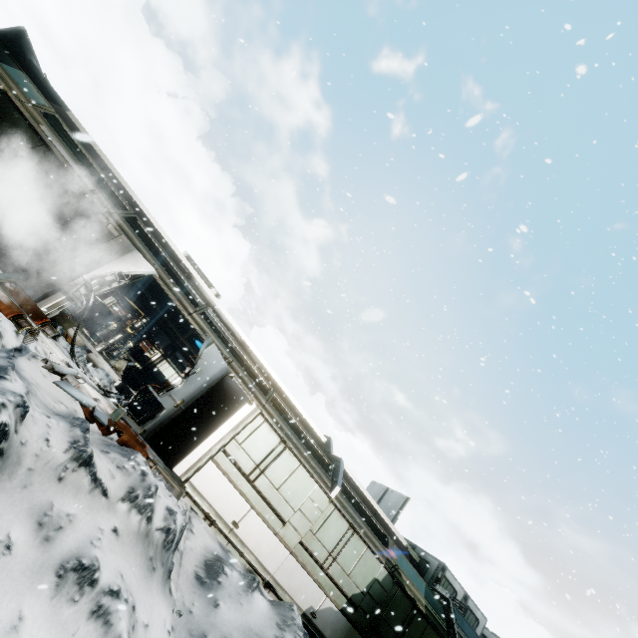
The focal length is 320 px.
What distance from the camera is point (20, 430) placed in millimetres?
3963

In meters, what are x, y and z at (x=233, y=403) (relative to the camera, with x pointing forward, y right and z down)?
(9.36, -2.50, 2.47)

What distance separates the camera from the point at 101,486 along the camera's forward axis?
4602mm

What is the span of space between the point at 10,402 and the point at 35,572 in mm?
1873

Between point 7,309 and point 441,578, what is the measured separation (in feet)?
57.1

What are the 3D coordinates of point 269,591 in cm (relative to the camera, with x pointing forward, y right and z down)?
(876, -135, 749)

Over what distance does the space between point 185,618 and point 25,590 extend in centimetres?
294

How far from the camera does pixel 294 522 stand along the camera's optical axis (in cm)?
937

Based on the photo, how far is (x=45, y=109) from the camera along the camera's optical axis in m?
9.27

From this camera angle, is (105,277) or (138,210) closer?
(105,277)

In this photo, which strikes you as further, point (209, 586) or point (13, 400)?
point (209, 586)

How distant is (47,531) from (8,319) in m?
4.46

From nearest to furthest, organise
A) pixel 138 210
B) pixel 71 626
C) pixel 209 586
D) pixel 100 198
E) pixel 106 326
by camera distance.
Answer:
pixel 71 626 → pixel 209 586 → pixel 100 198 → pixel 138 210 → pixel 106 326

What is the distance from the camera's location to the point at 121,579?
4027mm

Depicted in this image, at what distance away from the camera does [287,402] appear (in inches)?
496

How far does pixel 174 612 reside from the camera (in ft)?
16.5

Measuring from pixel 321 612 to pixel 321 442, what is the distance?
5168 mm

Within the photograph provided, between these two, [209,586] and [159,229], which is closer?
[209,586]

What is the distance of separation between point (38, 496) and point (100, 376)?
17.2ft

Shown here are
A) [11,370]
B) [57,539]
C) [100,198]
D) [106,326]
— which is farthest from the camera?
[106,326]

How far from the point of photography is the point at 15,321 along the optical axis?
6.14 meters

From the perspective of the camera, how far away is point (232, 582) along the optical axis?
21.3ft

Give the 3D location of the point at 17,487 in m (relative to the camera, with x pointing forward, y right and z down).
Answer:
(3.70, -3.49, 1.96)
